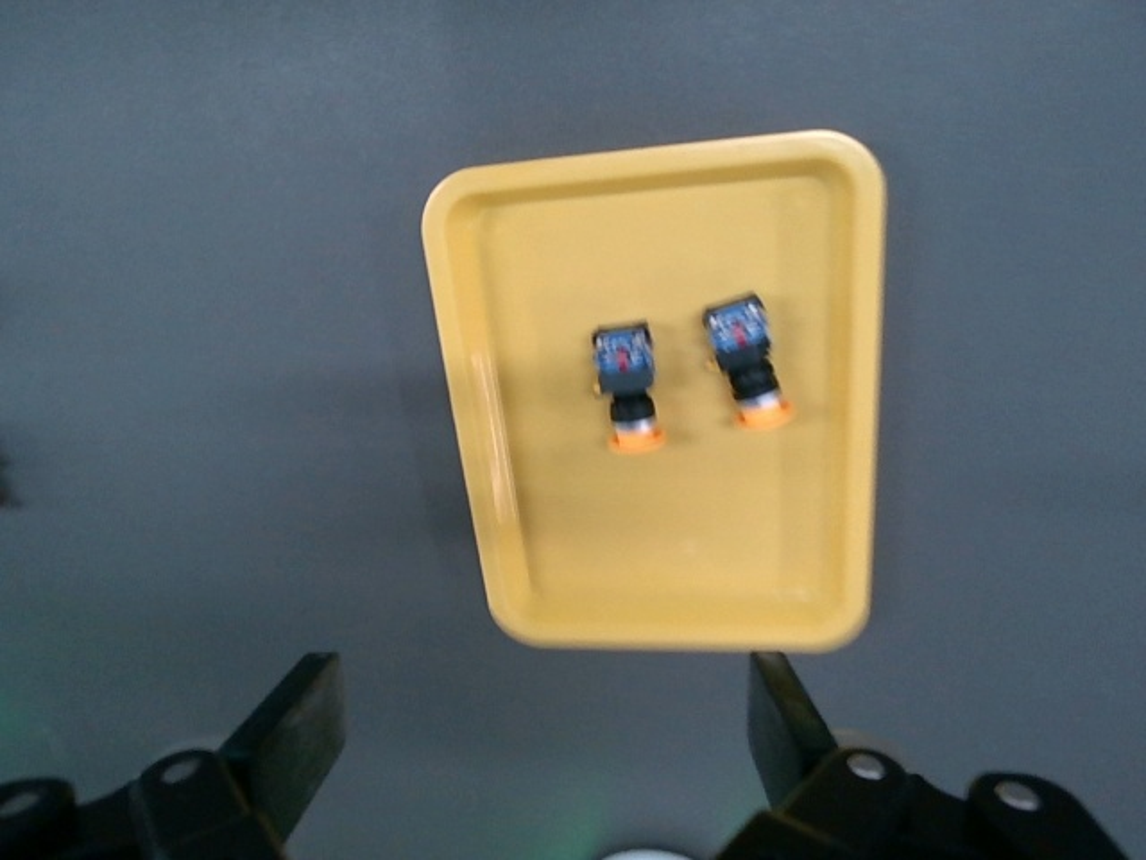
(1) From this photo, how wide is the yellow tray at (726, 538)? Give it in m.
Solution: 0.265 meters
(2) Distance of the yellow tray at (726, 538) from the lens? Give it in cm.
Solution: 49.2 centimeters
